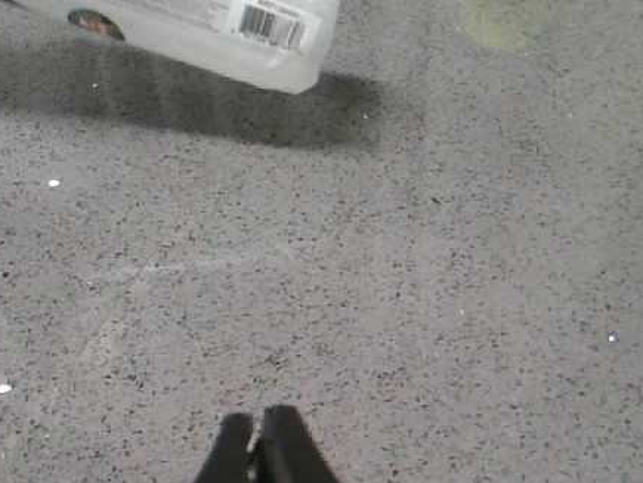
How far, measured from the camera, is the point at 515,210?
39.7 cm

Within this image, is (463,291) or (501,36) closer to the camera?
(463,291)

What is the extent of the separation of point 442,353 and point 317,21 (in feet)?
0.57

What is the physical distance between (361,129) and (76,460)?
25.0cm

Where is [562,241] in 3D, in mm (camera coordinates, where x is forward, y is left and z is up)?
(382, -121, 0)

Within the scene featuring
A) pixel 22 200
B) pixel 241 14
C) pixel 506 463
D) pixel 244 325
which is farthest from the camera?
pixel 22 200

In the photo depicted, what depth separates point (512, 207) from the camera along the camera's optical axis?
39.8cm

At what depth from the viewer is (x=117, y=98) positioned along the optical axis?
0.46 meters

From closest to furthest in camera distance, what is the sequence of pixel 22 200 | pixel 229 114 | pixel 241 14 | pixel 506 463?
pixel 506 463 → pixel 241 14 → pixel 22 200 → pixel 229 114

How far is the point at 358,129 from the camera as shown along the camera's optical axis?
1.446 feet

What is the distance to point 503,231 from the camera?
386 mm

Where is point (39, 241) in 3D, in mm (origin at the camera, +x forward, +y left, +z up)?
(370, 147, 0)

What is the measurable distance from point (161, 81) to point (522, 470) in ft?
1.04

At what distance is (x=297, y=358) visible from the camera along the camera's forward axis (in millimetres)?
328

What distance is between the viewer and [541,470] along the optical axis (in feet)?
0.97

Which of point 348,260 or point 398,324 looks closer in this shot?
point 398,324

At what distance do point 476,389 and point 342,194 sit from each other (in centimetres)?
13.3

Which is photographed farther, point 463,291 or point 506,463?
point 463,291

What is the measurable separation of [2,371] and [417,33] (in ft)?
1.15

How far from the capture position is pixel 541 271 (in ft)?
1.21

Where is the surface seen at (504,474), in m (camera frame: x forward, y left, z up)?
(0.295, -0.072, -0.093)

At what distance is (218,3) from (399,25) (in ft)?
0.64

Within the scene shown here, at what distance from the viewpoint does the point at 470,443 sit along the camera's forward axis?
0.30m
